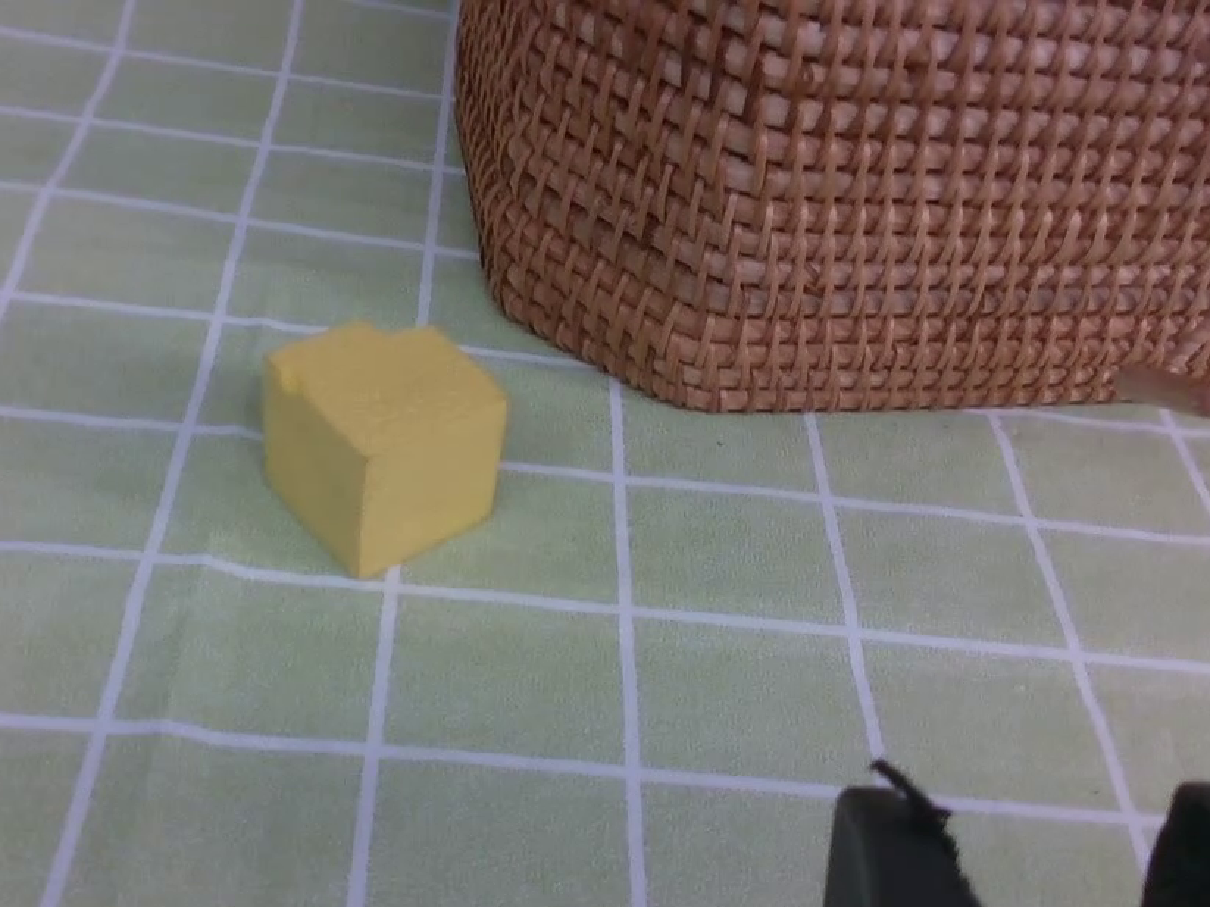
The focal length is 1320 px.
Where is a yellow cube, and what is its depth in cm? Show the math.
Position in the image: (384, 443)
Edges: (373, 577), (389, 331)
Apparent span = √((389 − 373)² + (577 − 331)²) = 247 px
Real span ≈ 5.0 cm
Distance from the camera = focal length × real span / apparent span = 1320 × 5.0 / 247 = 26.7 cm
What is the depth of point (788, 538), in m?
0.30
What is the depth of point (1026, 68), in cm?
26.9
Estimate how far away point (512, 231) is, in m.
0.33
